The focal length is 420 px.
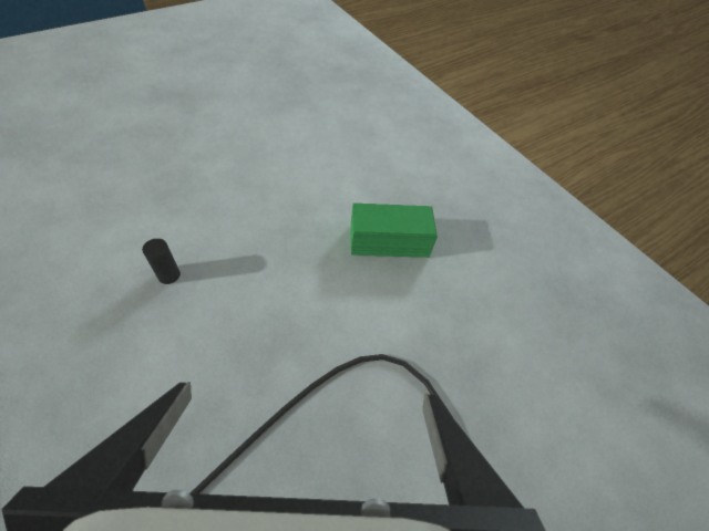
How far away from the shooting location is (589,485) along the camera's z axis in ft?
0.750

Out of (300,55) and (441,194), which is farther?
(300,55)

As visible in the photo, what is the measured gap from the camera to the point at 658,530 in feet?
0.718

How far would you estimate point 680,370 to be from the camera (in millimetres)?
273

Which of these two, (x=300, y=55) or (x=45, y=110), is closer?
(x=45, y=110)

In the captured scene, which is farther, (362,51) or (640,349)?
(362,51)

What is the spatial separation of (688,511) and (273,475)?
0.224 m

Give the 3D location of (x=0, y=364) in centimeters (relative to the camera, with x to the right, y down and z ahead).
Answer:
(-20.4, 5.7, 24.0)

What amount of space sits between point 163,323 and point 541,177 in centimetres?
32.6

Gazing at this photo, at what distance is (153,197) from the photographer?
321 mm

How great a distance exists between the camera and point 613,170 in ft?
4.830

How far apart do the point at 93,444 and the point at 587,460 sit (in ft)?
0.888

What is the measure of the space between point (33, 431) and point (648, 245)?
1.518 metres

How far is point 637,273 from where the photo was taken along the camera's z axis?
31.6 cm

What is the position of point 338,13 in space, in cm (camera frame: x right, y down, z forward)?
(-2.0, -31.0, 51.3)

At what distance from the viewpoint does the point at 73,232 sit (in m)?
0.296

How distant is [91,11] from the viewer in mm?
1239
